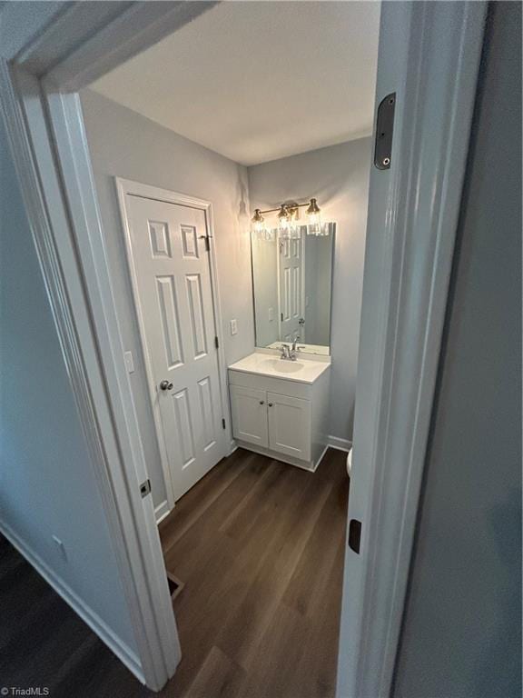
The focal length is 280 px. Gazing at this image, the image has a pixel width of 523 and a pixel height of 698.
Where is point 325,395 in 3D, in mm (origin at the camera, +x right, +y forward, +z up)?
(520, 2238, -380)

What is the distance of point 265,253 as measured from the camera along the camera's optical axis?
2.32 m

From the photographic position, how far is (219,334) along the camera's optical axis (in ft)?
6.96

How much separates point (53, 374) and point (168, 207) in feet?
3.96

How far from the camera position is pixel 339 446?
7.93 ft

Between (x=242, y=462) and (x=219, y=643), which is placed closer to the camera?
(x=219, y=643)

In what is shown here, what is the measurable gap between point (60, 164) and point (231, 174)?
168 centimetres

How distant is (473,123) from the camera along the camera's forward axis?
0.30 metres

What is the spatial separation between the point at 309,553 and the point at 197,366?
1.33 meters

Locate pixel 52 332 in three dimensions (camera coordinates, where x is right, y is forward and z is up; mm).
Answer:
(-580, 764, 47)

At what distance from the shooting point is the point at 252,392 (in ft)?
7.22

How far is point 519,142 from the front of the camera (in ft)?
0.92

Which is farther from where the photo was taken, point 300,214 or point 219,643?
point 300,214

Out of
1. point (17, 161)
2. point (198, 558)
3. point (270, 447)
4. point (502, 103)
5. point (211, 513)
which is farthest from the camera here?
point (270, 447)

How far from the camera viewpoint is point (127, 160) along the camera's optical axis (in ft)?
4.60

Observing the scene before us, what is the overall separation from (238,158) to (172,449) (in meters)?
2.11

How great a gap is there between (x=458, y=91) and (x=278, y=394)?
189cm

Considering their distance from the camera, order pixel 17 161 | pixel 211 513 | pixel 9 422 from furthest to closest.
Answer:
1. pixel 211 513
2. pixel 9 422
3. pixel 17 161

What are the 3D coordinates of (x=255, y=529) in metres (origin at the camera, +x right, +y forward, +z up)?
(-0.04, 1.72, -1.13)

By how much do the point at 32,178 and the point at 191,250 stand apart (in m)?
1.23

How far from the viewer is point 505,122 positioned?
288mm

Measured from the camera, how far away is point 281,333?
2.48m

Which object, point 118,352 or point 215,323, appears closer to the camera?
point 118,352
